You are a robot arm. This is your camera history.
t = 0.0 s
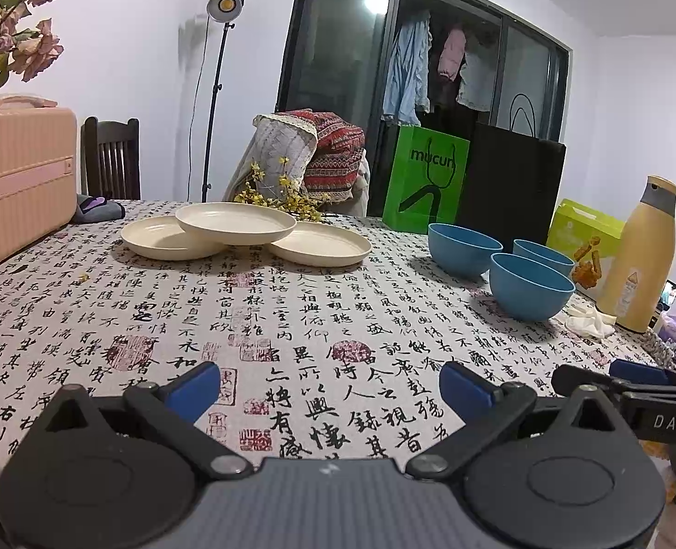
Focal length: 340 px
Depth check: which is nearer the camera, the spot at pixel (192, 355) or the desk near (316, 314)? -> The spot at pixel (192, 355).
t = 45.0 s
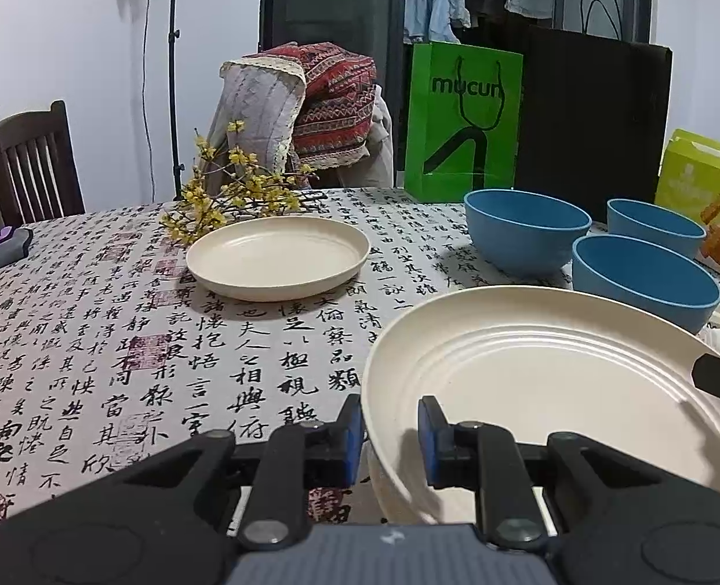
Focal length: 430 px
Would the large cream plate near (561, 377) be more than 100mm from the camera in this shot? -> Yes.
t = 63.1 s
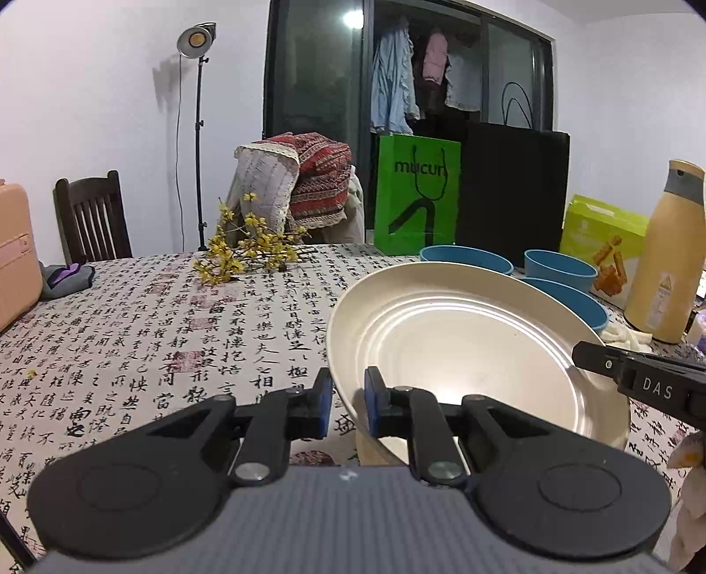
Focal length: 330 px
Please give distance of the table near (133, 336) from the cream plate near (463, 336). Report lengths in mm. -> 416mm.
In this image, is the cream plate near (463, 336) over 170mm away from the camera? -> Yes.
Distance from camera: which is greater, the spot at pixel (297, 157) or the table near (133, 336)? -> The spot at pixel (297, 157).
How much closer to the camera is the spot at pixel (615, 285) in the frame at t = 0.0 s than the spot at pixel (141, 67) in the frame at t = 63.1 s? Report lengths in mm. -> 543mm.
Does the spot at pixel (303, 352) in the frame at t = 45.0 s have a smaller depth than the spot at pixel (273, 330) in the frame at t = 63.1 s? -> Yes.
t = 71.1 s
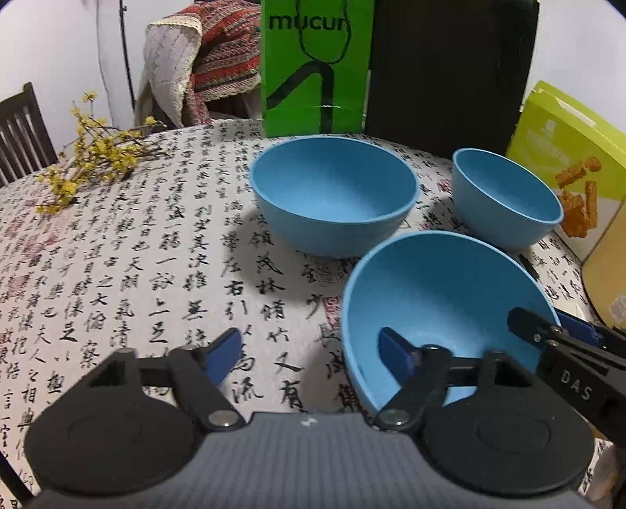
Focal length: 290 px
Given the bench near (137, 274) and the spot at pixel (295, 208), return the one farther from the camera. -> The spot at pixel (295, 208).
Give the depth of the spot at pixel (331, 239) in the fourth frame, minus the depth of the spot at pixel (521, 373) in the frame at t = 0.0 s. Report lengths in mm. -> -135mm.
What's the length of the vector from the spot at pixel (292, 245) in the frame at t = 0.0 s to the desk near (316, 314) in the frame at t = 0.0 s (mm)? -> 247mm.
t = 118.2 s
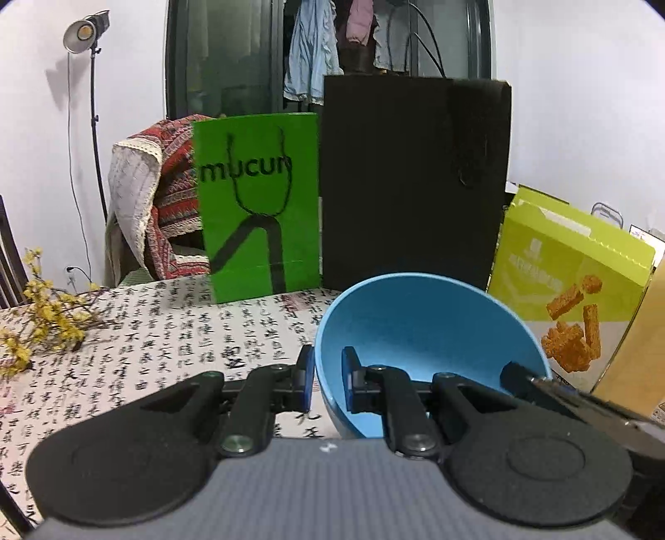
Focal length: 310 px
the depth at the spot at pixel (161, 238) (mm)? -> 803mm.
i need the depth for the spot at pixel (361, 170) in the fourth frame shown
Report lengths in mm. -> 310mm.
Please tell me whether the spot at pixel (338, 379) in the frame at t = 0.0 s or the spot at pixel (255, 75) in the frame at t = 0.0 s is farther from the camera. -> The spot at pixel (255, 75) in the frame at t = 0.0 s.
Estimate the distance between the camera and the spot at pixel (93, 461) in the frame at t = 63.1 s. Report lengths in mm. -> 48mm.
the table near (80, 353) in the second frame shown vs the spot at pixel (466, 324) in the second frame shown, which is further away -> The table near (80, 353) in the second frame shown.
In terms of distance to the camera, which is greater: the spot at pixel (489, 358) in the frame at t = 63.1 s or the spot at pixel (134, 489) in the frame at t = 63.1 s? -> The spot at pixel (489, 358) in the frame at t = 63.1 s.
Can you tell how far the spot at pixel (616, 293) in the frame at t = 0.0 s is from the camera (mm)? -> 551mm.
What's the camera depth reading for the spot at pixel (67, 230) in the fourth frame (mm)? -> 301mm.
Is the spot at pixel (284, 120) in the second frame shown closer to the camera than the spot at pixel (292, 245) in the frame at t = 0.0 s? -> No.
